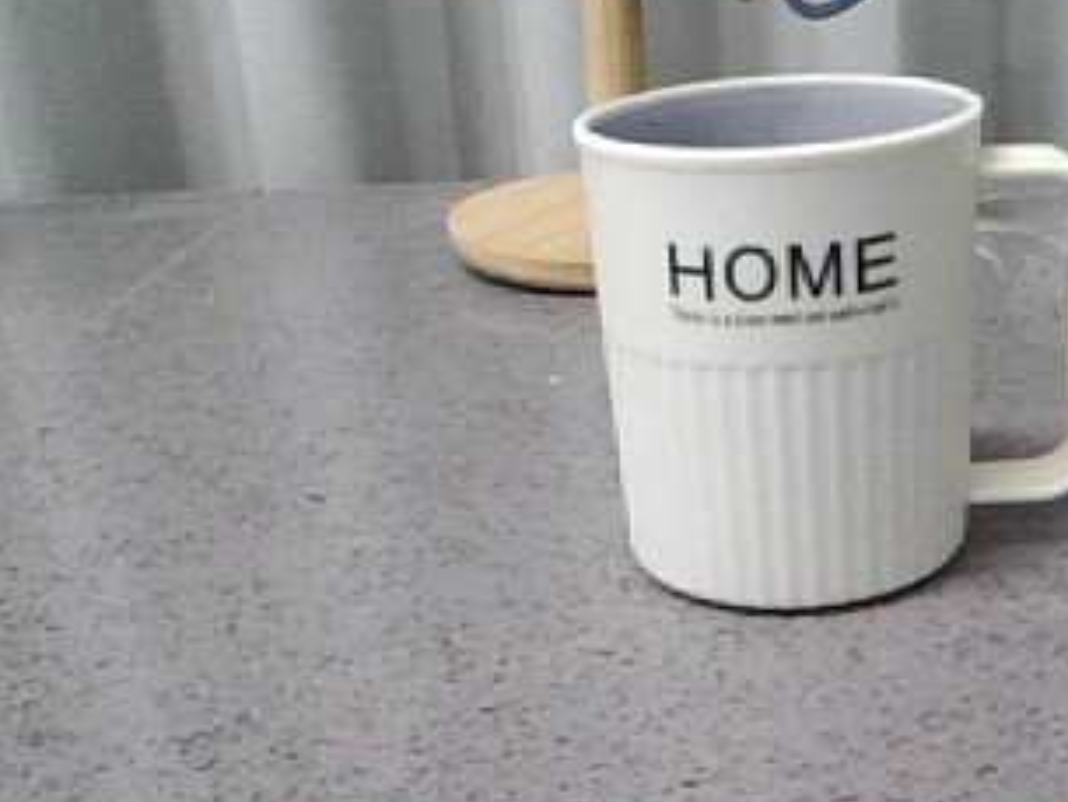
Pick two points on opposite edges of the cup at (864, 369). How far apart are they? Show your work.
True span ≈ 11.7 cm
Edges: (825, 76), (894, 594)
Span in the image = √((894 − 825)² + (594 − 76)²) = 523 px
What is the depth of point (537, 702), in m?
0.331
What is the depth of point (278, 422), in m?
0.482
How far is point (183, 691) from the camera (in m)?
0.340
